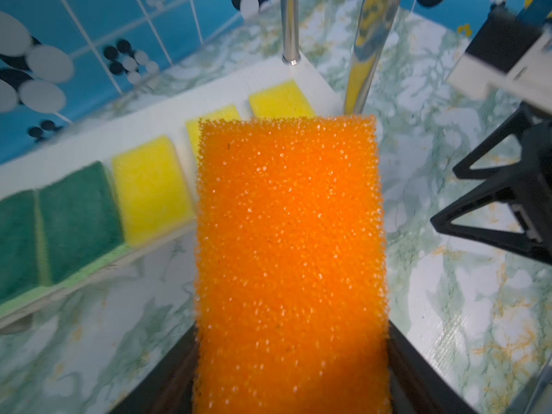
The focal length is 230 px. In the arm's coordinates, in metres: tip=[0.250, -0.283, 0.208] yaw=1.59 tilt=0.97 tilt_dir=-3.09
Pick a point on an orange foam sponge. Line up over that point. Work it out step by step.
Orange foam sponge: pixel (292, 288)
Where the gripper would land: (289, 326)
Gap right in the image ≈ 0.002 m
Gap up in the image ≈ 0.011 m
Image right, in the arm's axes = (cos(yaw), sin(yaw)) = (cos(1.59), sin(1.59)) = (-0.019, 1.000)
Image up, in the arm's axes = (-sin(yaw), cos(yaw)) = (-1.000, -0.019)
Move = gap right × image right + gap up × image up = 0.002 × (-0.019, 1.000) + 0.011 × (-1.000, -0.019) = (-0.011, 0.002) m
Target = tip + move = (0.250, -0.283) + (-0.011, 0.002) = (0.239, -0.281) m
Length of the move = √((-0.011)² + 0.002²) = 0.011 m
Already lined up (within 0.02 m)? 0.011 < 0.02, so yes
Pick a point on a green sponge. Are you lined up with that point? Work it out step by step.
Green sponge: pixel (82, 229)
Where the gripper would land: (289, 326)
Gap right in the image ≈ -0.220 m
Gap up in the image ≈ 0.086 m
Image right, in the arm's axes = (cos(yaw), sin(yaw)) = (cos(1.59), sin(1.59)) = (-0.019, 1.000)
Image up, in the arm's axes = (-sin(yaw), cos(yaw)) = (-1.000, -0.019)
Move = gap right × image right + gap up × image up = -0.220 × (-0.019, 1.000) + 0.086 × (-1.000, -0.019) = (-0.082, -0.222) m
Target = tip + move = (0.250, -0.283) + (-0.082, -0.222) = (0.168, -0.505) m
Length of the move = √((-0.082)² + (-0.222)²) = 0.237 m
Lined up (within 0.02 m)? 0.237 ≥ 0.02, so no
